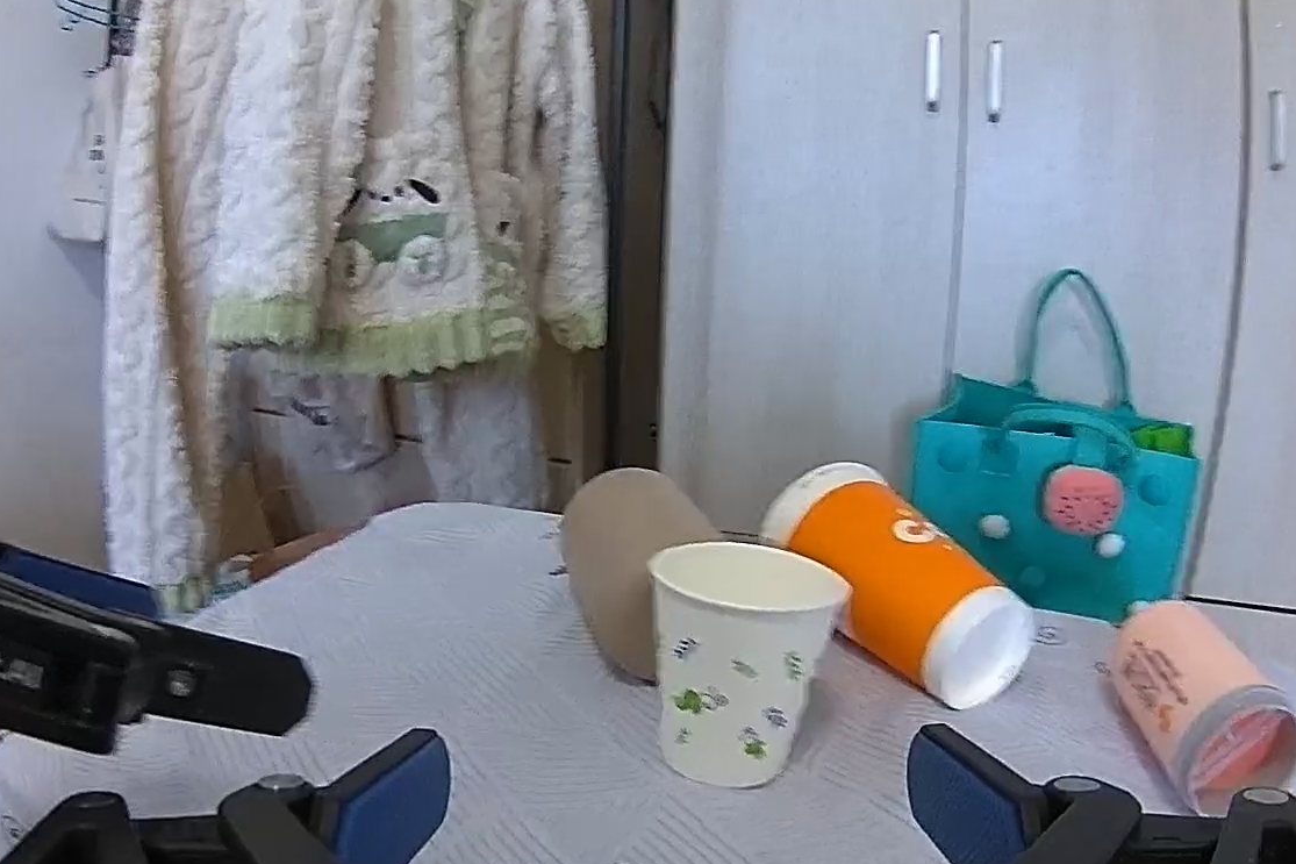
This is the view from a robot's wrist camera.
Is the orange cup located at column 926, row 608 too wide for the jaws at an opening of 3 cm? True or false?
True.
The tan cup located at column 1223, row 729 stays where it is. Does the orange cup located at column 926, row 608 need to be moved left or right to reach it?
Right.
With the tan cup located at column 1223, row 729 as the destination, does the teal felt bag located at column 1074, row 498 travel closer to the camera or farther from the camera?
Closer.
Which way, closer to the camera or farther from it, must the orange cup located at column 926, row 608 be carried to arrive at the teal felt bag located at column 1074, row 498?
Farther.
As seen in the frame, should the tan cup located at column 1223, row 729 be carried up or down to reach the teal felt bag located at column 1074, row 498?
Up.
